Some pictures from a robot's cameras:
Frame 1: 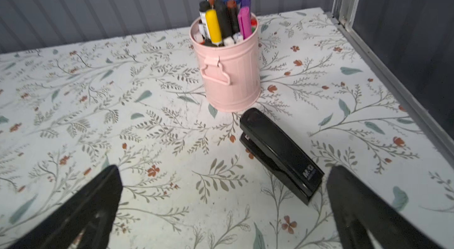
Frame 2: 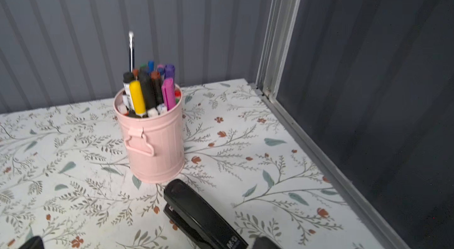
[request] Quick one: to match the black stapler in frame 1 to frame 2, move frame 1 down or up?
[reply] down
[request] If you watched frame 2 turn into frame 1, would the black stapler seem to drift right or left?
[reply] right
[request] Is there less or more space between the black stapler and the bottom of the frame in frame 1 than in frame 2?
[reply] more
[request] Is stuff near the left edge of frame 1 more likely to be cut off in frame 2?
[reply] yes
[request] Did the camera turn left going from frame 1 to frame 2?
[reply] no
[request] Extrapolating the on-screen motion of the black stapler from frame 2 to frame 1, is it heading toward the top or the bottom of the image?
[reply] the top
